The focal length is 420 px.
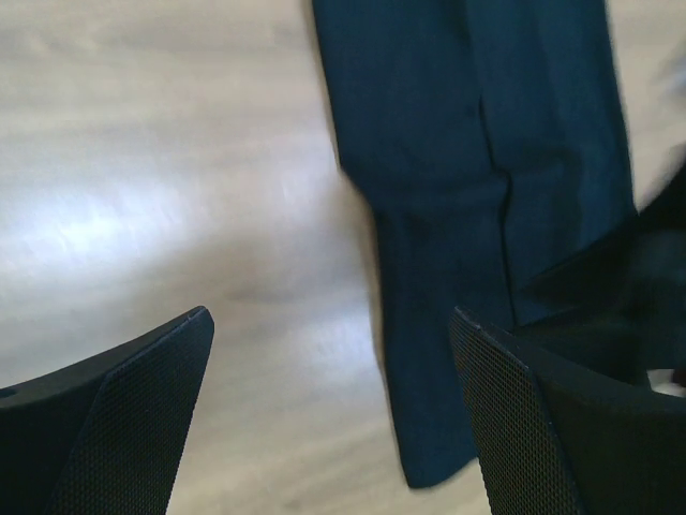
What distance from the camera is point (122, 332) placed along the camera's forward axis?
0.224 metres

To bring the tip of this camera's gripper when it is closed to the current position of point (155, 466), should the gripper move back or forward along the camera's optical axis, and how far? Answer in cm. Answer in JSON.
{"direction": "back", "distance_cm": 4.2}

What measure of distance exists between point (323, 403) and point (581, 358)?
15.0 centimetres

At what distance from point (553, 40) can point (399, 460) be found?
0.323m

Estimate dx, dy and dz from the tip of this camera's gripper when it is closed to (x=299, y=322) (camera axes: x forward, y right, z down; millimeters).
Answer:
(108, -22, 18)

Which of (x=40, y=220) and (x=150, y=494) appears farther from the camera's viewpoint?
(x=40, y=220)

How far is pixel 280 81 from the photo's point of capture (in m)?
0.246

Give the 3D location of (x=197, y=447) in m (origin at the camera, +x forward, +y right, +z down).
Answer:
(0.240, -0.085, 0.107)

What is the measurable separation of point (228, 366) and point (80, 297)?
86 mm

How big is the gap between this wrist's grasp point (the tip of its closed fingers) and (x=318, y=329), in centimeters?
11.6

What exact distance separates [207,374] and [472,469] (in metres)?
0.207

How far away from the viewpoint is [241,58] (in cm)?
23.8

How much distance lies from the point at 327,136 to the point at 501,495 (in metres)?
0.211

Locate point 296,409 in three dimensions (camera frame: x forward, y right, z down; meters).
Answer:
(0.260, -0.031, 0.091)

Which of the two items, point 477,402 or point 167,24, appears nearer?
point 477,402

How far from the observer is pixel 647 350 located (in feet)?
0.558

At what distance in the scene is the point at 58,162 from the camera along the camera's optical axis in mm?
210

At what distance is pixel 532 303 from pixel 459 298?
6.7cm

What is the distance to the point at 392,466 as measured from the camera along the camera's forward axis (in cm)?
28.5

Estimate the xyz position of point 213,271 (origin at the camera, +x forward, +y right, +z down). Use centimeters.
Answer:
(23.9, -7.5, 0.5)

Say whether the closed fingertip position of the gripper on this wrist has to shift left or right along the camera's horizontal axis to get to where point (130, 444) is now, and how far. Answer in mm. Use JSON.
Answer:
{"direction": "left", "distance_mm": 43}

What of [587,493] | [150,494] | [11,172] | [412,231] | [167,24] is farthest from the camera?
[412,231]

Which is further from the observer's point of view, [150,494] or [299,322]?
[299,322]

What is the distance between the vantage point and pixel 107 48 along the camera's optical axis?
8.44 inches

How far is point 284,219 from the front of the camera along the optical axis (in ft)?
0.824

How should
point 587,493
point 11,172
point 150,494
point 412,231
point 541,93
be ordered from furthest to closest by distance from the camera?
1. point 541,93
2. point 412,231
3. point 11,172
4. point 150,494
5. point 587,493

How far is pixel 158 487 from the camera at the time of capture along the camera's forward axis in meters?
0.108
